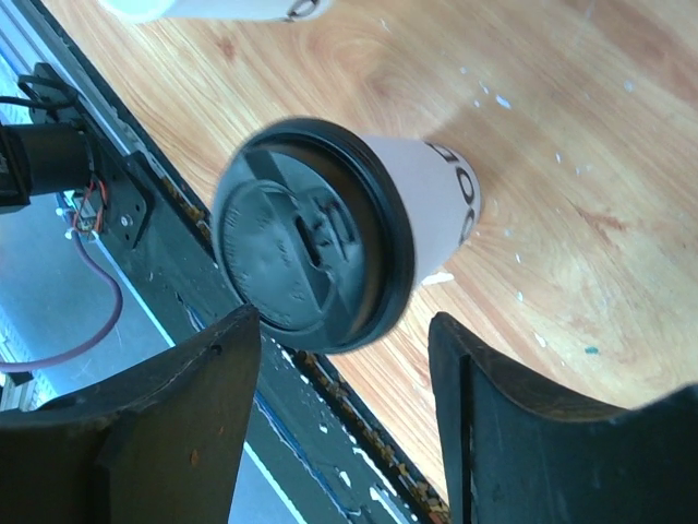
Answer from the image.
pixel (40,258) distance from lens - 0.60 metres
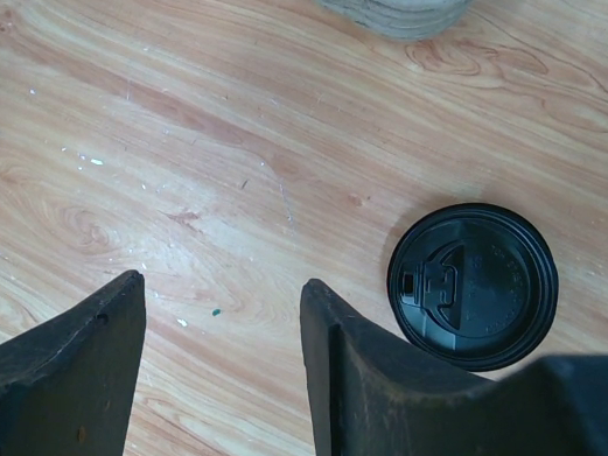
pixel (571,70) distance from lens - 0.31 metres
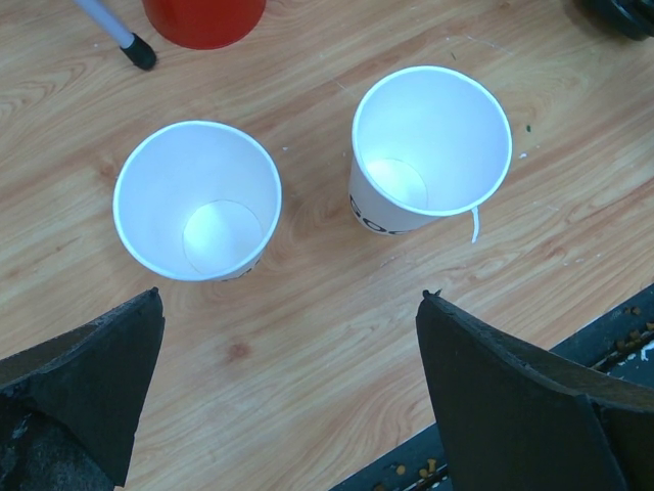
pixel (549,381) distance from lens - 0.08 metres
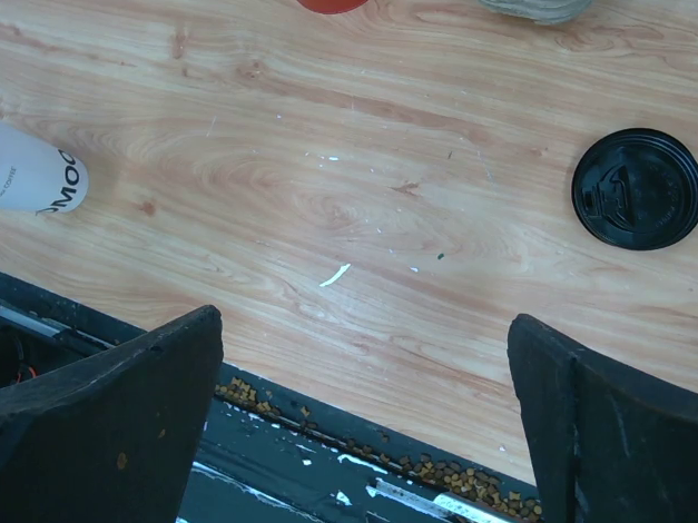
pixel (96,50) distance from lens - 0.52 metres
